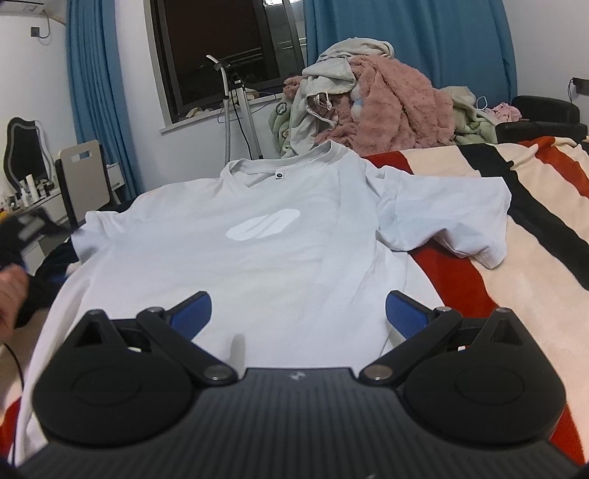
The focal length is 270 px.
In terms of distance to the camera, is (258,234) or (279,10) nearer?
(258,234)

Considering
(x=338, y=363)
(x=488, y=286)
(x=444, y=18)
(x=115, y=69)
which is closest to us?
(x=338, y=363)

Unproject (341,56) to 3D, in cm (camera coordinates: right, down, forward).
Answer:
(18.6, -76.2, 102.3)

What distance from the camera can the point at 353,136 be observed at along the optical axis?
101.8cm

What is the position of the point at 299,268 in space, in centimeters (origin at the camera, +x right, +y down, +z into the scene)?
(0.0, 3.4, 23.6)

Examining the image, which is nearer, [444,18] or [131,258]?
[131,258]

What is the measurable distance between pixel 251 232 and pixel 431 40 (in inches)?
62.78

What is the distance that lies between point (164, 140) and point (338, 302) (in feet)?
5.740

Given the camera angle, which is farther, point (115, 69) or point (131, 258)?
point (115, 69)

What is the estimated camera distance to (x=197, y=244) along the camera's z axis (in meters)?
0.323

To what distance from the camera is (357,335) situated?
15.9 centimetres

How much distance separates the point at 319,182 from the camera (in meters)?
0.414

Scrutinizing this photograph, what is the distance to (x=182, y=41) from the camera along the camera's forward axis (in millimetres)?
1349

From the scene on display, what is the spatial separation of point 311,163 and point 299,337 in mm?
359

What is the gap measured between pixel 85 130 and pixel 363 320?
81.09 inches

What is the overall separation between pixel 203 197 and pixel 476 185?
442 mm

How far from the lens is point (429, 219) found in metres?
0.255

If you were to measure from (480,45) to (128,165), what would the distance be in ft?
7.960

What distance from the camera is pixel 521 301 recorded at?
16.6 centimetres

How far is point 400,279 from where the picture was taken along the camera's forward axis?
195 millimetres

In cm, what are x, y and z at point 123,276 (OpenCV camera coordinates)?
(-21.4, 5.7, 27.9)

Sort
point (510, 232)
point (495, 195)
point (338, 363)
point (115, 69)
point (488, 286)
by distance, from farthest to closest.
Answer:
point (115, 69) → point (495, 195) → point (510, 232) → point (488, 286) → point (338, 363)

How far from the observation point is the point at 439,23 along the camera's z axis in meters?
1.111
